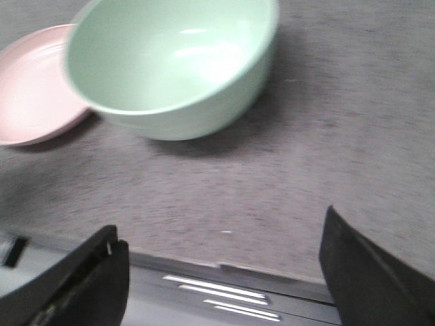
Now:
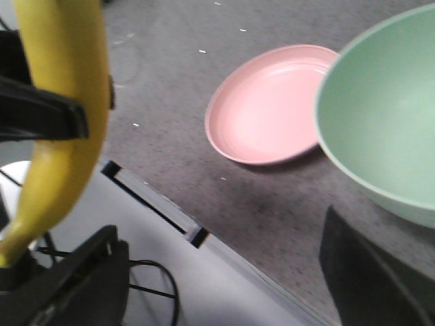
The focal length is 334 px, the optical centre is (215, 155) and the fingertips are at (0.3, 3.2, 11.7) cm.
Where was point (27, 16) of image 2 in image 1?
out of view
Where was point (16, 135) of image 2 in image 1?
out of view
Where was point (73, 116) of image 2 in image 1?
out of view
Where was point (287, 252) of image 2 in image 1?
[84, 211]
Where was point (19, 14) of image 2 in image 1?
out of view
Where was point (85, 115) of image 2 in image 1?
out of view
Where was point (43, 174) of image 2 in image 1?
out of view
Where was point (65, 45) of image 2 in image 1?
out of view
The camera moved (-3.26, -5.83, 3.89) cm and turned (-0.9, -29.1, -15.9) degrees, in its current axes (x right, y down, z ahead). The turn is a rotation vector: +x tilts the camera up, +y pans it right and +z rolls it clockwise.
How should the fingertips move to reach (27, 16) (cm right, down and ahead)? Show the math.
Match in image 1: out of view, so can't triangulate
Depth ≈ 15.8 cm
Right of the camera = (x − centre x) × depth ÷ focal length = (27 − 215) × 15.8 ÷ 334 = -8.9 cm
Down from the camera = (y − centre y) × depth ÷ focal length = (16 − 155) × 15.8 ÷ 334 = -6.6 cm
From the fingertips = (right, down, depth) − fingertips = (-8.9, -6.6, 15.8) − (0.3, 3.2, 11.7) = (-9.2, -9.8, 4.1) cm
If I closed now, would that point be between the fingertips? no
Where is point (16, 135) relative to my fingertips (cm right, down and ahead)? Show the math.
Match in image 1: out of view, so can't triangulate
Depth ≈ 18.7 cm
Right of the camera = (x − centre x) × depth ÷ focal length = (16 − 215) × 18.7 ÷ 334 = -11.1 cm
Down from the camera = (y − centre y) × depth ÷ focal length = (135 − 155) × 18.7 ÷ 334 = -1.1 cm
From the fingertips = (right, down, depth) − fingertips = (-11.1, -1.1, 18.7) − (0.3, 3.2, 11.7) = (-11.4, -4.3, 7.0) cm
If I closed now, would that point be between the fingertips? no
